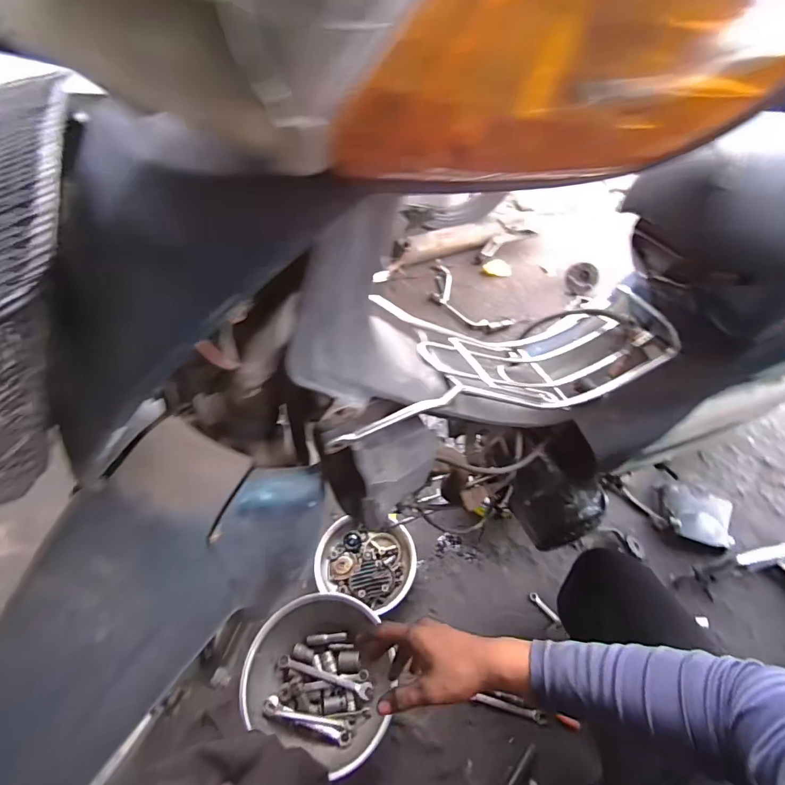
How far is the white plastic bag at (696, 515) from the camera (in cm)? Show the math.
Edge pixels: (662, 486), (734, 543)
Real size ≈ 20.9 cm
Size in pixels = √((734 − 662)² + (543 − 486)²) = 92 px
Focal length ≈ 420 px
Depth = focal length × real size ÷ size in pixels = 420 × 20.9 ÷ 92 = 95.4 cm
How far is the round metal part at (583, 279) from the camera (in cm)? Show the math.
Edge pixels: (564, 278), (599, 278)
Real size ≈ 12.5 cm
Size in pixels = 599 − 564 = 35 px
Depth = focal length × real size ÷ size in pixels = 420 × 12.5 ÷ 35 = 150.0 cm
